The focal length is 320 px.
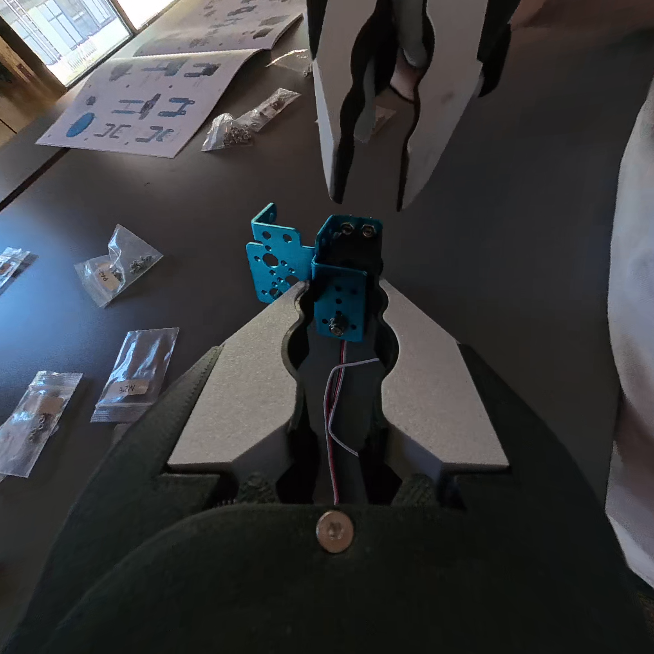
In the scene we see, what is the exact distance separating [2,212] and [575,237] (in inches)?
21.78

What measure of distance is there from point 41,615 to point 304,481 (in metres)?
0.11

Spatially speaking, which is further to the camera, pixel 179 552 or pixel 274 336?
pixel 274 336

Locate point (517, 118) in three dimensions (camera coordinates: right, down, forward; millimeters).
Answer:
(141, -155, 217)

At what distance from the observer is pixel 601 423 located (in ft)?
0.42

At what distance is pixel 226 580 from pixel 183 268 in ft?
0.77

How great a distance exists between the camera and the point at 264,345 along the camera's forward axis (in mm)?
97

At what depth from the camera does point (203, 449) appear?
0.07 meters

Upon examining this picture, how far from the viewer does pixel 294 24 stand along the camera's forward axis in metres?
0.41

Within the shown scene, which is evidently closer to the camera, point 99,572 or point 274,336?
point 99,572

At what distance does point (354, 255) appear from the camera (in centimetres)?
13.4

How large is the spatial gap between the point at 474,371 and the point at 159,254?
0.843 ft

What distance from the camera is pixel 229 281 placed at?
227mm

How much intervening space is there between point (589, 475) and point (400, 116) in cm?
27.7

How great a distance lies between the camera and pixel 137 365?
214 mm

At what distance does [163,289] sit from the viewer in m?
0.24

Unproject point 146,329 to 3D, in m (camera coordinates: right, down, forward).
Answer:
(-0.125, 0.000, 0.228)

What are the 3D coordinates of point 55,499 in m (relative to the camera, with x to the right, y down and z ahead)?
(-0.148, 0.093, 0.188)

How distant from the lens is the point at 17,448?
208 mm

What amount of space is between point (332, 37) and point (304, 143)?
0.14m
